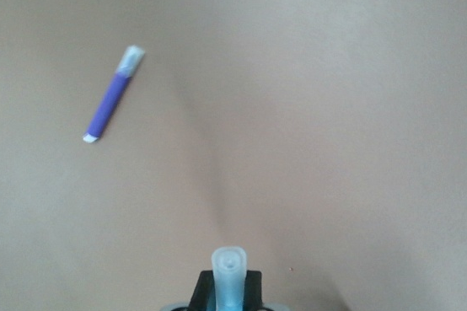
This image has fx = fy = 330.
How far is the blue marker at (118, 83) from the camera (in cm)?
41.3
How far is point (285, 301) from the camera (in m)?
0.366
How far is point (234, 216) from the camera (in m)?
0.372
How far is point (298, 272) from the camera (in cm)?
35.7
